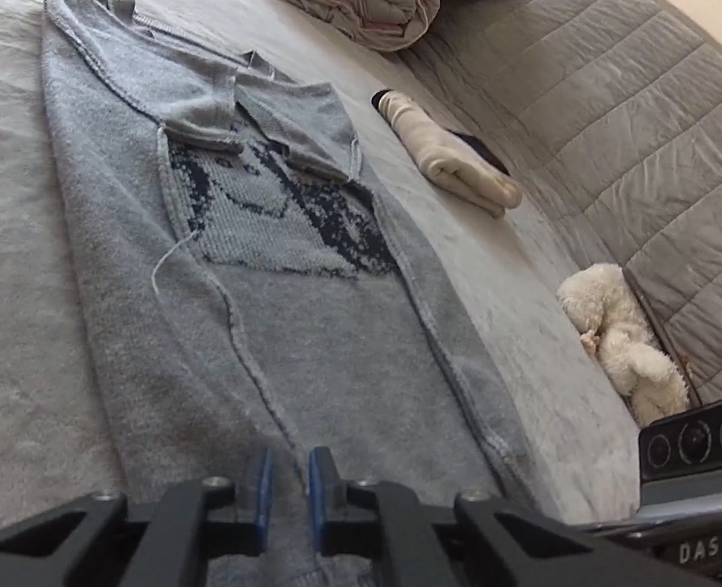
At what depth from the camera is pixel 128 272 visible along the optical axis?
17.9 centimetres

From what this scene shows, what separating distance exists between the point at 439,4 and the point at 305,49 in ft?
2.092

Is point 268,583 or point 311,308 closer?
point 268,583

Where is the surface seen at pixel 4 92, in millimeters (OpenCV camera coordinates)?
(-197, -123, 219)

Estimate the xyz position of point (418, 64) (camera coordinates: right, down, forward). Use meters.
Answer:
(0.169, -0.615, 1.257)

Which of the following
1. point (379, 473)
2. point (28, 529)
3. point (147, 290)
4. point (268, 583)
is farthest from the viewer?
point (379, 473)

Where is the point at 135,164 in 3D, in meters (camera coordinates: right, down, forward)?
(-0.117, -0.071, 0.242)

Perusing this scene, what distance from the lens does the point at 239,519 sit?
0.091 meters

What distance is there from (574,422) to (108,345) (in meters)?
0.430

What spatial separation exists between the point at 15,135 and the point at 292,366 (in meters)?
0.187

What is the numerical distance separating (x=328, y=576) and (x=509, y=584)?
0.113 m

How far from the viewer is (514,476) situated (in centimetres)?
28.7

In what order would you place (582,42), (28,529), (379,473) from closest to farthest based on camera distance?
(28,529)
(379,473)
(582,42)

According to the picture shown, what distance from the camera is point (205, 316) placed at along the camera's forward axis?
8.01 inches

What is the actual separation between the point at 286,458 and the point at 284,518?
2.7cm

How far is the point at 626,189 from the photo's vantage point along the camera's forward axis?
2.992ft

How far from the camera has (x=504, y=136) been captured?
1090 millimetres

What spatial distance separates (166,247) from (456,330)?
22.7cm

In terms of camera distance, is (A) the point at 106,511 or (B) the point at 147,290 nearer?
(A) the point at 106,511

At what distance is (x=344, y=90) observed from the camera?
2.254 ft

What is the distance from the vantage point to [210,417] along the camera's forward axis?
16.7 centimetres

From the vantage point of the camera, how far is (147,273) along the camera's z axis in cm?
18.8

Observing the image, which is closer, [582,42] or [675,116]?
[675,116]
